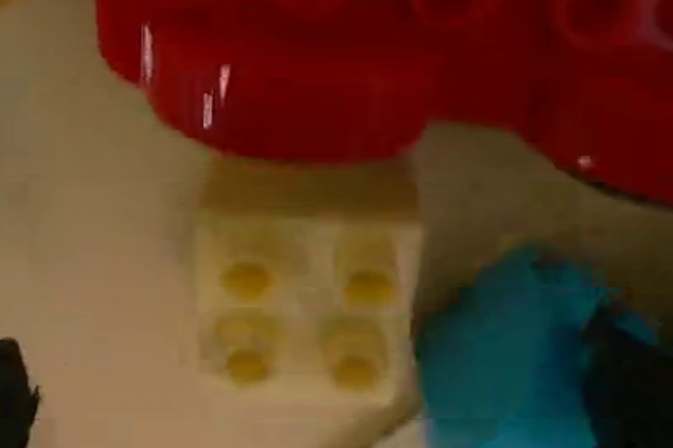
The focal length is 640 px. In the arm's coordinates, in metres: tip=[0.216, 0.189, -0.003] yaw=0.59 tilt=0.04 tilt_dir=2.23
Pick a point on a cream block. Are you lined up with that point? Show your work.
Cream block: pixel (306, 302)
Spot straight below the gripper: (308, 352)
Gap right in the picture: about -0.001 m
Gap up in the picture: about 0.009 m
Picture right, in the arm's axes = (cos(yaw), sin(yaw)) = (cos(0.59), sin(0.59)) = (0.831, 0.556)
Picture up, in the arm's axes = (-sin(yaw), cos(yaw)) = (-0.556, 0.831)
Move = gap right * picture right + gap up * picture up = -0.001 * (0.831, 0.556) + 0.009 * (-0.556, 0.831) = (-0.006, 0.007) m
Goal = tip + move = (0.216, 0.189) + (-0.006, 0.007) = (0.210, 0.196) m
Distance to move = sqrt((-0.006)^2 + 0.007^2) = 0.009 m
Lined up (within 0.02 m)? 0.009 < 0.02, so yes
